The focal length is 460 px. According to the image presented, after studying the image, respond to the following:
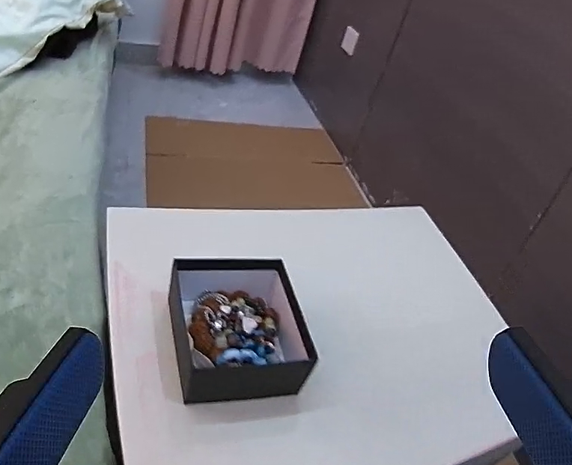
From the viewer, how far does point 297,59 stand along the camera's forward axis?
6.310 ft

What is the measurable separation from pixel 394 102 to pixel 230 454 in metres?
1.187

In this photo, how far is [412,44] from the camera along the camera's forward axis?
1209 millimetres

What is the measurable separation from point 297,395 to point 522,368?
0.323 metres

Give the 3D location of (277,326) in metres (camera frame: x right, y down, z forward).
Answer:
(-0.008, 0.089, 0.431)

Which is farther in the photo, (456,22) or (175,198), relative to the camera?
(175,198)

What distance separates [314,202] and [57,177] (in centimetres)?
93.0

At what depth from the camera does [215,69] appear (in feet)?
5.855

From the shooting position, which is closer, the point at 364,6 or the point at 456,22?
the point at 456,22

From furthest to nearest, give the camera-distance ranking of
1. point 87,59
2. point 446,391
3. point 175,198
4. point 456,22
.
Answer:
point 175,198, point 456,22, point 87,59, point 446,391

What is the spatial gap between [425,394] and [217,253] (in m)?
0.263

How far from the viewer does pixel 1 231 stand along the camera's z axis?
43.0 cm

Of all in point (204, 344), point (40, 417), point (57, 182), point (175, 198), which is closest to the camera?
point (40, 417)

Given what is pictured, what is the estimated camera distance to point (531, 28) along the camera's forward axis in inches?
31.79

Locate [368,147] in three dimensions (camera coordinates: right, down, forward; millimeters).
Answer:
(267, -274, 1453)

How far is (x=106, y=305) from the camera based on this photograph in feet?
1.404

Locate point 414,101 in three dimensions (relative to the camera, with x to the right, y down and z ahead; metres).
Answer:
(0.361, -0.364, 1.221)

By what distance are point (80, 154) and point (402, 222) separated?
1.487ft

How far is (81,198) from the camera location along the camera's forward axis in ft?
1.684

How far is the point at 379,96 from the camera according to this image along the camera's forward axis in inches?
54.60

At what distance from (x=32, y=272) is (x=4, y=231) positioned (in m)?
0.070

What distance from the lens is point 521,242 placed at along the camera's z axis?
0.878 metres

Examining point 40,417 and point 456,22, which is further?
point 456,22
